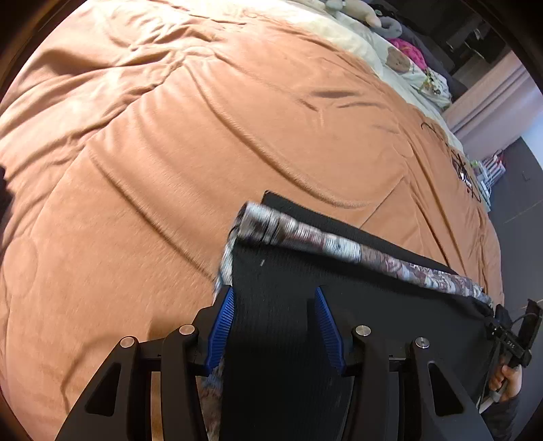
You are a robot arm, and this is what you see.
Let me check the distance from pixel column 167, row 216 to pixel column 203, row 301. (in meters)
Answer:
~0.059 m.
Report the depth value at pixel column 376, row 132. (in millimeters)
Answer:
~281 mm.
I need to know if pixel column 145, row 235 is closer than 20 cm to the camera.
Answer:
Yes.
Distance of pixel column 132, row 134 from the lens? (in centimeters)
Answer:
~13.5 cm.
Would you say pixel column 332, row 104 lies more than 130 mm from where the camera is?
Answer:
Yes.
